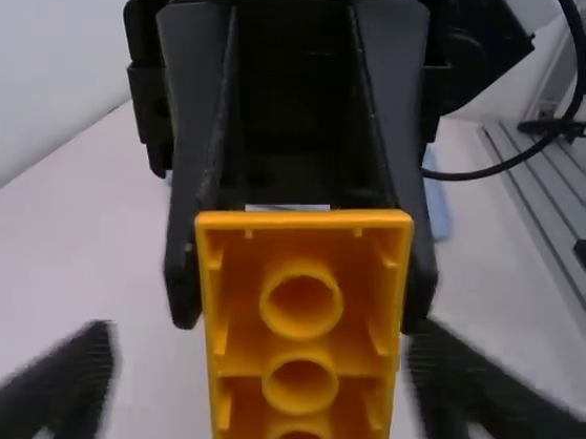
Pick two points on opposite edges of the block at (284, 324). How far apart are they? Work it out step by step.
Real size ≈ 3.1 cm
Endpoints: (205, 324), (399, 324)
Size in the image = 399 - 205 = 194 px
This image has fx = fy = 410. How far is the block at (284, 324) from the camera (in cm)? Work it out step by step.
Depth = focal length × real size / size in the image = 410 × 3.1 / 194 = 6.6 cm
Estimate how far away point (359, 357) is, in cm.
7.1
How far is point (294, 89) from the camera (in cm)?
12.4
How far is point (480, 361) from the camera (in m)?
0.070
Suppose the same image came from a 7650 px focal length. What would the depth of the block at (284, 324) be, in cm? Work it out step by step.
Depth = focal length × real size / size in the image = 7650 × 3.1 / 194 = 122.2 cm
